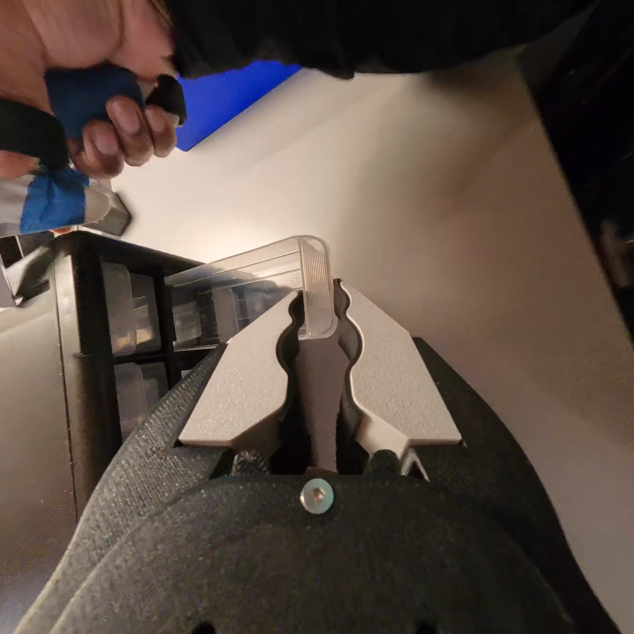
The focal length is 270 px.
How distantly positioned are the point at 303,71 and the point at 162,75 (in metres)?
0.230

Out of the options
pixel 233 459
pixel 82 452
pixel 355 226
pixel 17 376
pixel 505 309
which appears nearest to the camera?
pixel 233 459

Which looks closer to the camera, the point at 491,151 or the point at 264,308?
the point at 264,308

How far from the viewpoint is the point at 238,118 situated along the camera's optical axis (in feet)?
1.199

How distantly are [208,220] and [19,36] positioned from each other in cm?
26.9

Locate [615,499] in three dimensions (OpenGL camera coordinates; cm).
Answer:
(23.8, -14.6, -21.2)

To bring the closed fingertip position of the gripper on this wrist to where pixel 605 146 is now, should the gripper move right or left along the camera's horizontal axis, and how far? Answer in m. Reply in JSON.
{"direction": "right", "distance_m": 0.267}

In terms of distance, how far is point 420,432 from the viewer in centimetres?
6.6

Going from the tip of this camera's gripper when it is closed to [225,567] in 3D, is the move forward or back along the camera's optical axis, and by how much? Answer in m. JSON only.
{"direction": "back", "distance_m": 0.110}

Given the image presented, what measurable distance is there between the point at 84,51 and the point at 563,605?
0.255 meters

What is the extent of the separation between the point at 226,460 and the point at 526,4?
34.5 centimetres

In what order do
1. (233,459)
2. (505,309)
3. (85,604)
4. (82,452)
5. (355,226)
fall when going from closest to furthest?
(85,604) → (233,459) → (82,452) → (505,309) → (355,226)

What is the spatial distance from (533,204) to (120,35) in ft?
1.045

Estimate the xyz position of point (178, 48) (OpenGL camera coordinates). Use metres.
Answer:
(-0.086, 0.166, -0.164)

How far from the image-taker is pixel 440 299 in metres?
0.264

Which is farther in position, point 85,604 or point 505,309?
point 505,309

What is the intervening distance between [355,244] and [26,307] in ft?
0.872

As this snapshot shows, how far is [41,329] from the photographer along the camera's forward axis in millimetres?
143

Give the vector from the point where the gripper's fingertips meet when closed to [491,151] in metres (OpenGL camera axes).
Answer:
(0.164, 0.140, -0.098)

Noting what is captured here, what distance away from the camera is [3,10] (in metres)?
0.110

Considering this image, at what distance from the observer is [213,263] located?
0.177 meters

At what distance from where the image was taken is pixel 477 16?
7.67 inches

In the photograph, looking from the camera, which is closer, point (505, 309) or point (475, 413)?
point (475, 413)

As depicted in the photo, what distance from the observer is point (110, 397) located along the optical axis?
138 mm

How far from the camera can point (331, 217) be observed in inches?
12.24

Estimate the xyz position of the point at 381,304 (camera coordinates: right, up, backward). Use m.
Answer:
(0.070, 0.014, -0.287)

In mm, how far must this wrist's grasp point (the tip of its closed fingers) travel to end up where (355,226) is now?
176
